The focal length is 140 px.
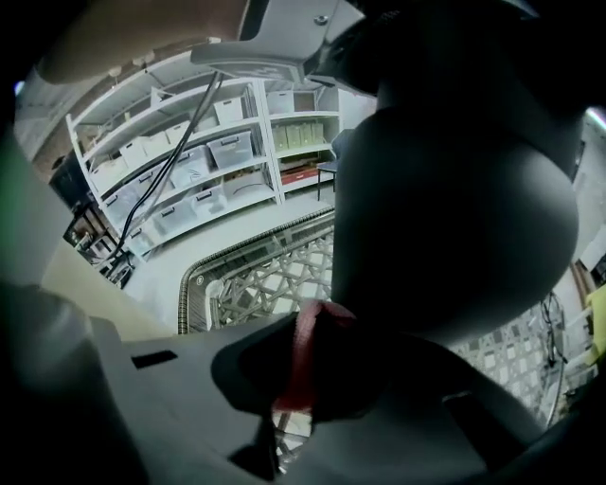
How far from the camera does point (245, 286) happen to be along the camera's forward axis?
0.650 feet

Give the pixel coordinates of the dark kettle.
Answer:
(454, 218)

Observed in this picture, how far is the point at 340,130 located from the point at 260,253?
202.7 centimetres

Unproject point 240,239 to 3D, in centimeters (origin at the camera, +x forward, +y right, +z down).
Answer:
(133.3, -65.2, -3.6)

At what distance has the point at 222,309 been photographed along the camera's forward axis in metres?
0.172

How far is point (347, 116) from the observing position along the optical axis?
148.5cm

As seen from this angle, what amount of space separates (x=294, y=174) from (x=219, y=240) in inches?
48.86

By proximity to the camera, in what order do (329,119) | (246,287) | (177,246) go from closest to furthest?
(246,287)
(177,246)
(329,119)

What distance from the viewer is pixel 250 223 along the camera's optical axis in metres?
1.499

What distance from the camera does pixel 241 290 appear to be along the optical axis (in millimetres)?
193

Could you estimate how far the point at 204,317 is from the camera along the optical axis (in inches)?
6.69

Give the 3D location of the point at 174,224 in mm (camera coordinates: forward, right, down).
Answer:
(1246, -1474, -199)

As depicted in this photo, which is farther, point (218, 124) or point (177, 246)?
point (177, 246)

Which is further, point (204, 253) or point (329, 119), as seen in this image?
point (329, 119)

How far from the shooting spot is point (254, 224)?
4.858 ft

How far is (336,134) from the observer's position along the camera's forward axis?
162.8cm

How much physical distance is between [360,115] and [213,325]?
8.227 feet

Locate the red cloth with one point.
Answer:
[300, 359]

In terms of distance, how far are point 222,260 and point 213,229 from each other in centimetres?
155.8
